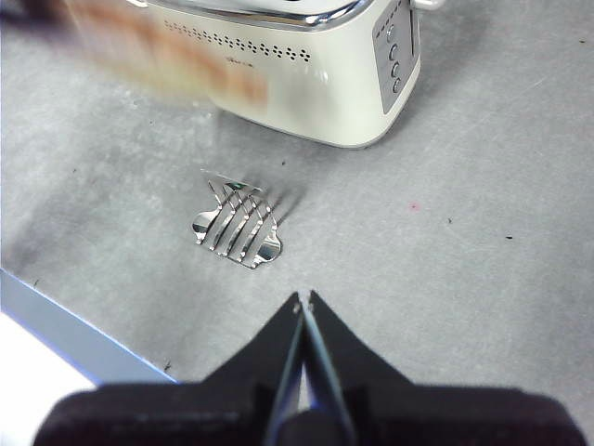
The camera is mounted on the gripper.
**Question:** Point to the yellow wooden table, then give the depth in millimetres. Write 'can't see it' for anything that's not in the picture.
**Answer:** can't see it

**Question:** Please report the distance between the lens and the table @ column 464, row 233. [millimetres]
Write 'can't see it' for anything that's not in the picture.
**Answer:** Approximately 397 millimeters.

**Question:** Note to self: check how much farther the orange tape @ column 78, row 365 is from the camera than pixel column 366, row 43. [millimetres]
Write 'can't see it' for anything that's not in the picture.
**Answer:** can't see it

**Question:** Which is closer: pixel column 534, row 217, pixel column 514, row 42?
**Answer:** Pixel column 534, row 217.

